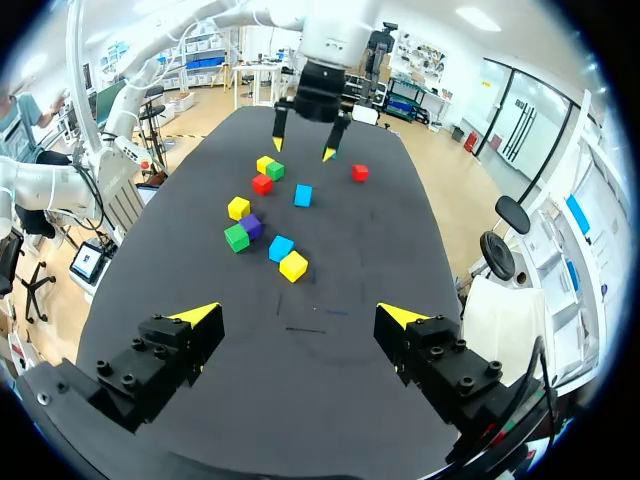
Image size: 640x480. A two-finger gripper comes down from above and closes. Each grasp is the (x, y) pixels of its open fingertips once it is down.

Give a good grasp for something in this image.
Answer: [[290, 197], [314, 201]]

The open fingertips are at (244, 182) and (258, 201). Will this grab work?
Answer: No

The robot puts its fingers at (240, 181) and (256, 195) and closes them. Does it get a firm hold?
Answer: No

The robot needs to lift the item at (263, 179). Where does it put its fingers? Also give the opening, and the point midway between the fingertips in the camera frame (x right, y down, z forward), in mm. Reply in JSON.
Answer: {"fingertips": [[247, 183], [270, 198]], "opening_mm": 71, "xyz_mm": [-99, -87, 427]}

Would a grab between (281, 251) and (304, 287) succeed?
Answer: No

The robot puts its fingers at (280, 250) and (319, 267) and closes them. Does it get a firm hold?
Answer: No

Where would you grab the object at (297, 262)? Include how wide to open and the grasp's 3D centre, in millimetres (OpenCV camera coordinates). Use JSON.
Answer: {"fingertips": [[272, 281], [311, 259]], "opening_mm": 74, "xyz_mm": [-21, 59, 327]}

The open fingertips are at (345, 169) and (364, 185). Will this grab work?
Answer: Yes

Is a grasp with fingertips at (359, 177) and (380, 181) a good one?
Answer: No

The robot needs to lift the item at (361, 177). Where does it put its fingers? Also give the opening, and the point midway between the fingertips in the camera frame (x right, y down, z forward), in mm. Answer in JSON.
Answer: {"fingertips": [[347, 171], [369, 180]], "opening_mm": 61, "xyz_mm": [133, -143, 510]}

